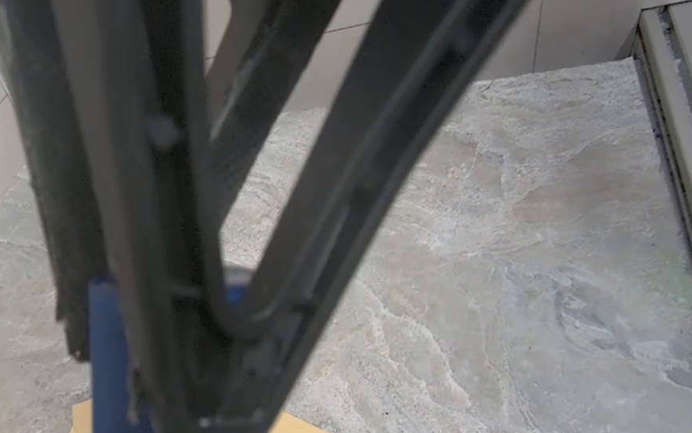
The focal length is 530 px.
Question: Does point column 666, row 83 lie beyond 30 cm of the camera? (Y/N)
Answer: Y.

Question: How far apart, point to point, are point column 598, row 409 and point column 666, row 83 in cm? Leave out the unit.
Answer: 31.0

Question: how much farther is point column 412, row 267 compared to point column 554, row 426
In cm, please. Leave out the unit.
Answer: 10.6

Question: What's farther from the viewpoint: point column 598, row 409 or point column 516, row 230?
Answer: point column 516, row 230

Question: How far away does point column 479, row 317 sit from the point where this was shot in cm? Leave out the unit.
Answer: 42.7

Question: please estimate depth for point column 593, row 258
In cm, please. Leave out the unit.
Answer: 45.5

